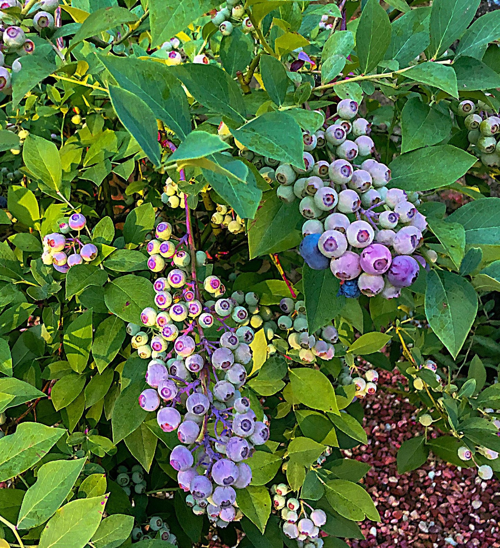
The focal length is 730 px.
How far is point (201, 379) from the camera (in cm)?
38.5
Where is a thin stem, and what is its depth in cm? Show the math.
Location: (369, 76)
Endpoints: (312, 89), (451, 61)
Apparent size = √((451 − 312)² + (89 − 61)²) = 142 px
Real size ≈ 7.2 cm
Distance = focal length × real size ÷ apparent size = 730 × 7.2 ÷ 142 = 37.0 cm
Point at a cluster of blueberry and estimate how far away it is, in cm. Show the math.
Location: (201, 382)
Endpoints: (168, 224), (225, 524)
Apparent size = √((225 − 168)² + (524 − 224)²) = 305 px
Real size ≈ 15.9 cm
Distance = focal length × real size ÷ apparent size = 730 × 15.9 ÷ 305 = 38.1 cm
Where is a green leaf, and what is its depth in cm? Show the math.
Location: (152, 89)
Endpoints: (100, 55), (190, 122)
Apparent size = √((190 − 100)² + (122 − 55)²) = 112 px
Real size ≈ 4.4 cm
Distance = focal length × real size ÷ apparent size = 730 × 4.4 ÷ 112 = 28.7 cm
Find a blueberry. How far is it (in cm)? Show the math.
Location: (313, 252)
Endpoints: (306, 236), (320, 269)
Apparent size = √((320 − 306)² + (269 − 236)²) = 36 px
Real size ≈ 1.6 cm
Distance = focal length × real size ÷ apparent size = 730 × 1.6 ÷ 36 = 32.4 cm
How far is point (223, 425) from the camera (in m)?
0.386
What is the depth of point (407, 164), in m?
0.365
